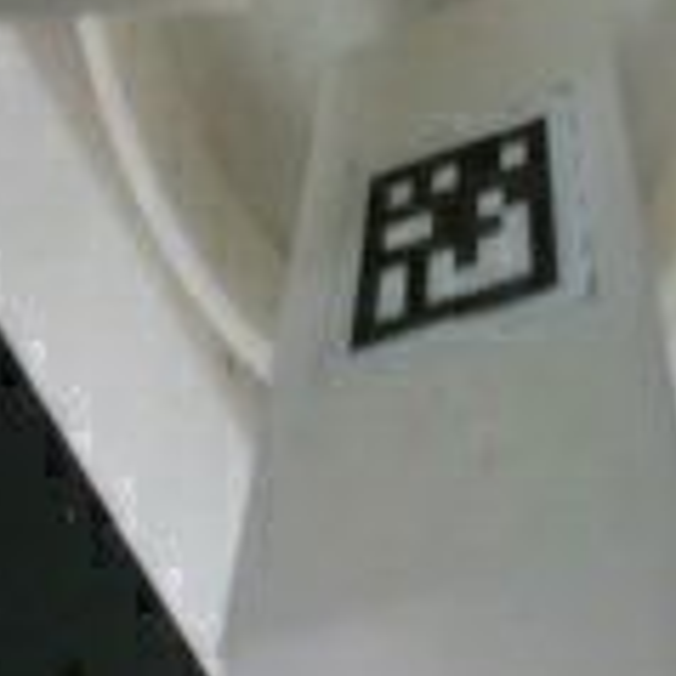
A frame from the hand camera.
From the look of it, the leg at [462, 286] is 3.3 inches from the camera.
As for point [445, 428] and the seat disc at [201, 173], the farther away is the seat disc at [201, 173].
Point [195, 639] sits 5.5 inches from the camera.
Point [497, 167] is at a depth of 3.6 inches.
